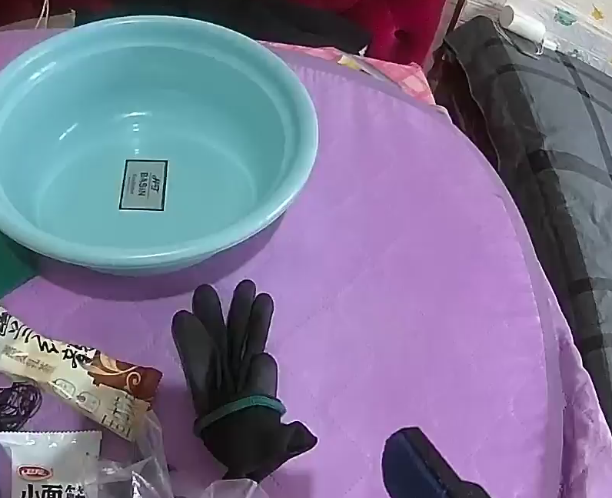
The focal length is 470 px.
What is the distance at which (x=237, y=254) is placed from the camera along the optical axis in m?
0.386

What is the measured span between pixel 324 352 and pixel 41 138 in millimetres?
306

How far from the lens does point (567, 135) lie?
39.57 inches

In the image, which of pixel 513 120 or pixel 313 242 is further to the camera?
pixel 513 120

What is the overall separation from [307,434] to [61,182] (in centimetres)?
30.2

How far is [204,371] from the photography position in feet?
0.984

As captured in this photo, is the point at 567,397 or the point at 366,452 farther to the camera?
the point at 567,397

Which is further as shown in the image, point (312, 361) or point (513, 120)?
point (513, 120)

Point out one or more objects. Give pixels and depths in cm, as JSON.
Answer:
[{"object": "purple-covered table", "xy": [394, 316], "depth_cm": 38.7}, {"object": "black glove", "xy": [240, 378], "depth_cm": 30.0}, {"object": "empty teal basin", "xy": [278, 193], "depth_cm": 31.0}]

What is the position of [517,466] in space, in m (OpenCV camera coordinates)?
(0.187, 0.170, 0.339)

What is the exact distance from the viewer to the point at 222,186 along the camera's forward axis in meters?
0.417

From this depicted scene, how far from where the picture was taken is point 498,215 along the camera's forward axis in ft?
1.559

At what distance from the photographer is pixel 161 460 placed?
0.272m

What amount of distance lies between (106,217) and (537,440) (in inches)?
16.58

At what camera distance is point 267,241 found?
400 millimetres

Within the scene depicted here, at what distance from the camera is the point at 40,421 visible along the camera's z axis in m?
0.277

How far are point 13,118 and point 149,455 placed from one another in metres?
0.293

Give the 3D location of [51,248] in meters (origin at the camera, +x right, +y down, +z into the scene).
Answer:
(-0.148, -0.003, 0.248)
